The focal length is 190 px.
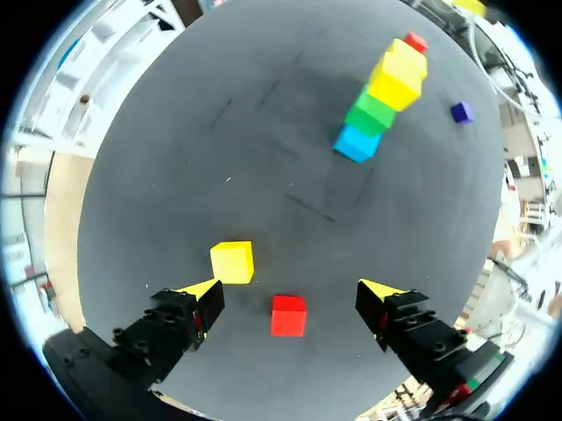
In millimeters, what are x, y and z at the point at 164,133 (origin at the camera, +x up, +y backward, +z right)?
(91, -158, -140)

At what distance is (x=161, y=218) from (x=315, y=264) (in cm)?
16.9

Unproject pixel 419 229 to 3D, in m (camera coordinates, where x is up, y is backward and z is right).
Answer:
(-0.018, -0.178, 0.153)

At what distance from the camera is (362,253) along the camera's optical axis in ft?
0.576

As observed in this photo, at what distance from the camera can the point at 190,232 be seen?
0.166 meters

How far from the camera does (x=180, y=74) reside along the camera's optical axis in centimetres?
15.4

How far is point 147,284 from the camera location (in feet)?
0.543

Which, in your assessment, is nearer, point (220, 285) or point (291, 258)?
point (220, 285)

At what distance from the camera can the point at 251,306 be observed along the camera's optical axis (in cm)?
17.3

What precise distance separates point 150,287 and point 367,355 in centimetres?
30.0

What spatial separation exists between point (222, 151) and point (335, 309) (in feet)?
0.660

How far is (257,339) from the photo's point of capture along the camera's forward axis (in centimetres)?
17.6

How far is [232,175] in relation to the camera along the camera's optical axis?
16.6 centimetres

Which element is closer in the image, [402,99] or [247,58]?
[402,99]

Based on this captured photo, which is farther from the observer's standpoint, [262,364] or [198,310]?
[262,364]

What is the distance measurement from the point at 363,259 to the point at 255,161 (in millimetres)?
144

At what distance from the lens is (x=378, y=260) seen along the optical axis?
0.581ft

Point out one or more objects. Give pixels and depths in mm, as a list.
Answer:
- red cube (288, 317): 145 mm
- loose yellow cube (233, 263): 140 mm
